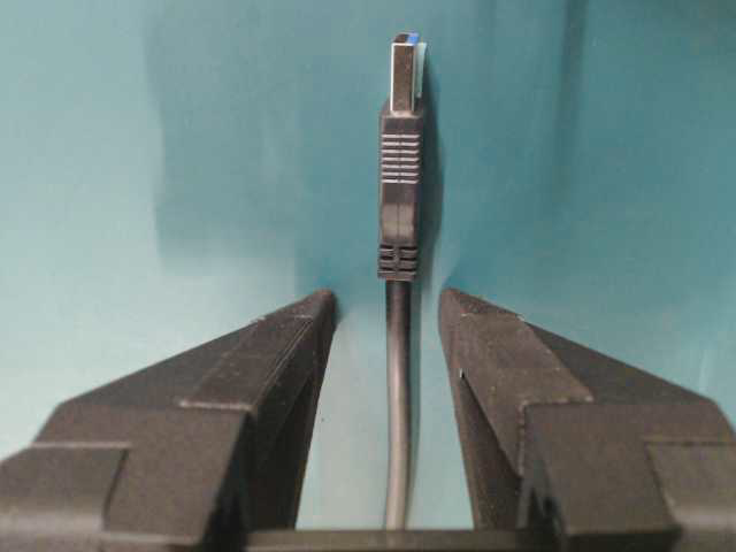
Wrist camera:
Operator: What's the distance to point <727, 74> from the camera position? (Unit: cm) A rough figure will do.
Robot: 14cm
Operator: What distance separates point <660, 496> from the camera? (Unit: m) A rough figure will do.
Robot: 0.07m
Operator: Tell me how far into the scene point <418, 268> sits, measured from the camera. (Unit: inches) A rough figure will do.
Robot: 6in
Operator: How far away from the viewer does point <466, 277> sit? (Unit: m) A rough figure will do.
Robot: 0.16m
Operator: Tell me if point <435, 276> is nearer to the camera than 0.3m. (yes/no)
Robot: yes
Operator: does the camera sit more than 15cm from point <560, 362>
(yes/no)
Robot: no
